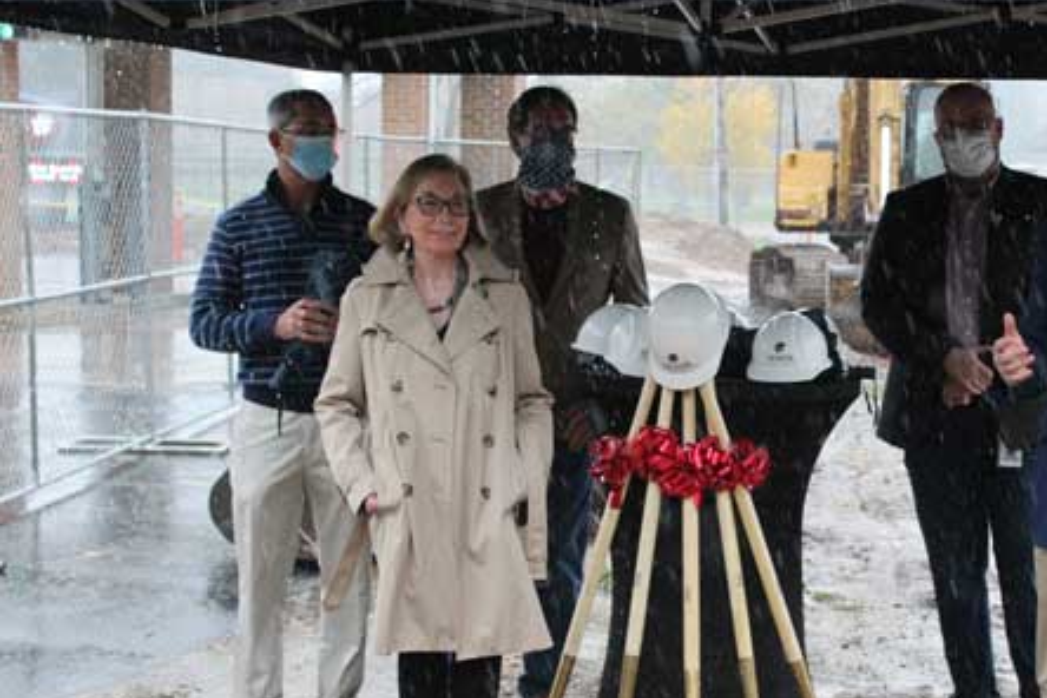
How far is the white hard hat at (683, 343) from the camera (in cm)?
533.6
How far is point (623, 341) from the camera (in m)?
5.512
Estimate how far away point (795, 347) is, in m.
5.500
